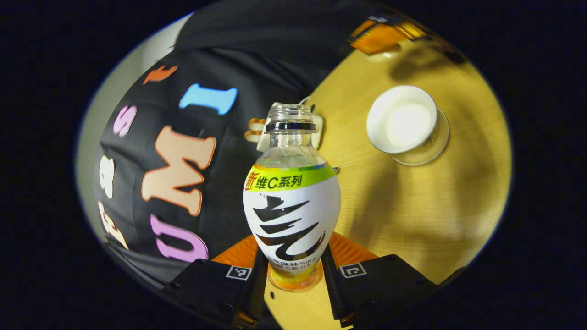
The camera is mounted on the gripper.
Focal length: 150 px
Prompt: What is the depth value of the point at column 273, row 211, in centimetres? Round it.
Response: 7

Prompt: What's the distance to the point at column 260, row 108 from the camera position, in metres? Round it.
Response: 0.69

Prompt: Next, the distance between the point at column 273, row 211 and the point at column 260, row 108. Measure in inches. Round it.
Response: 29

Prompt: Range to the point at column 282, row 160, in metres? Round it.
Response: 0.09

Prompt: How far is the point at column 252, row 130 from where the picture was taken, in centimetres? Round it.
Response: 50

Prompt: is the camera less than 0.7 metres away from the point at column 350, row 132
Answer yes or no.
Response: Yes.

